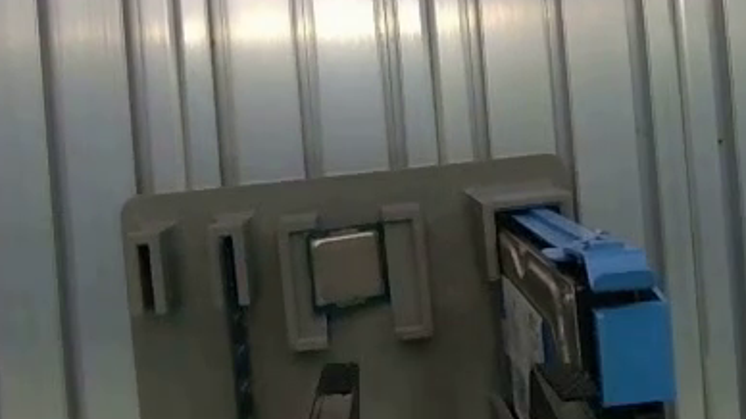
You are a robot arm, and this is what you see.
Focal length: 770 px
Is the CPU chip more than 2 centimeters in width? True or false?
true
